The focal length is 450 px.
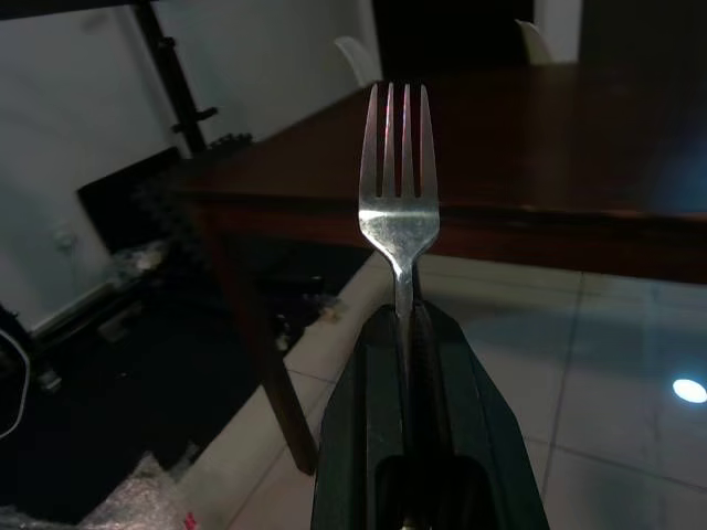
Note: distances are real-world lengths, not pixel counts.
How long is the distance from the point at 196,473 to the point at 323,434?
1087 millimetres

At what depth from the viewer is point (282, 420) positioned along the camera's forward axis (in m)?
0.88

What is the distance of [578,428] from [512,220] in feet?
2.38

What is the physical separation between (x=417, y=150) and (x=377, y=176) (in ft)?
0.06

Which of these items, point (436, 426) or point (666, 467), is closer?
point (436, 426)

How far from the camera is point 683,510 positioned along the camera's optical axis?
0.77 metres

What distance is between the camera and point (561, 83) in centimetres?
75.1

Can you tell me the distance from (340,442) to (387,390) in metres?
0.01

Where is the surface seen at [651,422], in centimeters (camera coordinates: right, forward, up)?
(59.3, 89.0, -32.6)

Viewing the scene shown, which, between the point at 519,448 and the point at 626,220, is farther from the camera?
the point at 626,220

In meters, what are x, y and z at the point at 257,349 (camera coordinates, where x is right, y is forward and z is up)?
(-0.168, 0.792, -0.160)

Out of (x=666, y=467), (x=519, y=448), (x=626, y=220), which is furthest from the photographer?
(x=666, y=467)

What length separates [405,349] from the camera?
0.286ft

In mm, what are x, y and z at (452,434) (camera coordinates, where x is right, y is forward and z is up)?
(15, 69, -27)

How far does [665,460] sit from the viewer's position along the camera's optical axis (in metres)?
0.83

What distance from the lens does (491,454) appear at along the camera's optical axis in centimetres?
6.8

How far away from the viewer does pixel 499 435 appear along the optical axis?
7.1cm

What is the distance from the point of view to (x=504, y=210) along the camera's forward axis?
390 mm

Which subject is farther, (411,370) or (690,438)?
(690,438)

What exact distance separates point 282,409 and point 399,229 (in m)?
0.81

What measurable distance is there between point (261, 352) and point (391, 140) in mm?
715

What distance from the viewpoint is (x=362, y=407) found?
74 mm

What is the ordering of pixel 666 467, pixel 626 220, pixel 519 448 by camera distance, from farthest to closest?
1. pixel 666 467
2. pixel 626 220
3. pixel 519 448
